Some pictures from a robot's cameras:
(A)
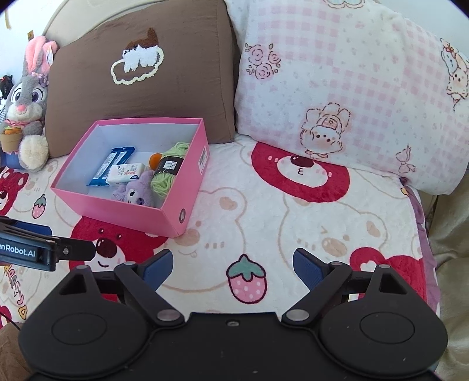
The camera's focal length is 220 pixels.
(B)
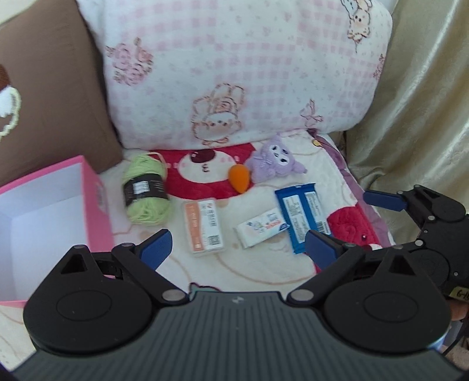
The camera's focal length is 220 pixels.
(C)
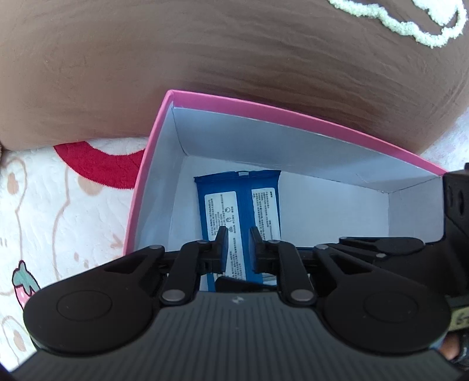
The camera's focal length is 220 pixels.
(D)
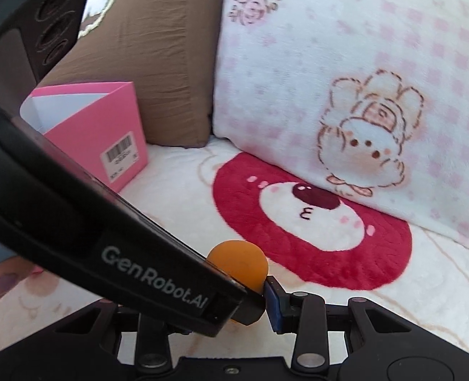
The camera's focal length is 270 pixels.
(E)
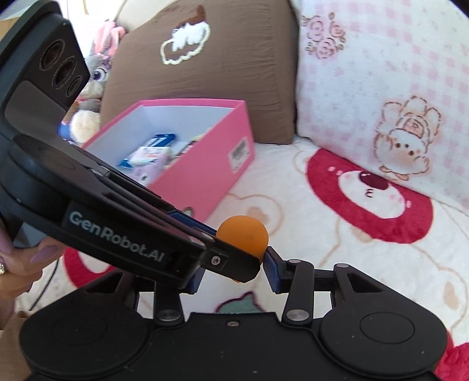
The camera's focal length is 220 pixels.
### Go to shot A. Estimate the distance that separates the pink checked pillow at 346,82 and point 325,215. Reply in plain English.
Estimated: 10.3 in.

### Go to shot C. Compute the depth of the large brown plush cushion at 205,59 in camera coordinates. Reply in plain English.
5.2 in from the camera.

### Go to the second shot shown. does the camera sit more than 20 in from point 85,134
No

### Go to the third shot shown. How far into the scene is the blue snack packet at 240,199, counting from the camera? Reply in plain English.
About 8.1 in.

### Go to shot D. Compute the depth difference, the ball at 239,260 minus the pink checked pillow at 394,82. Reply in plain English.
Approximately -2.5 in.

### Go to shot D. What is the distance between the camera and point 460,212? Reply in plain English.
The camera is 8.1 in from point 460,212.

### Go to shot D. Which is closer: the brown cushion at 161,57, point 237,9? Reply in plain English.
Point 237,9 is closer to the camera.

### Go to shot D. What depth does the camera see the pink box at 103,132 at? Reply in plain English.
It's roughly 9.6 in from the lens.

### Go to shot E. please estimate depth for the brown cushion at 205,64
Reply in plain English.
The brown cushion at 205,64 sits about 13.3 in away.

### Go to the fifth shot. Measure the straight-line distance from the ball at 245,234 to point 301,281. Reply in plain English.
It comes to 2.5 in.

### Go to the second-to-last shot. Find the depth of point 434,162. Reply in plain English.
8.2 in, roughly.

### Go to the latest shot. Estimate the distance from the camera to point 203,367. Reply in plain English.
Around 1.5 in.

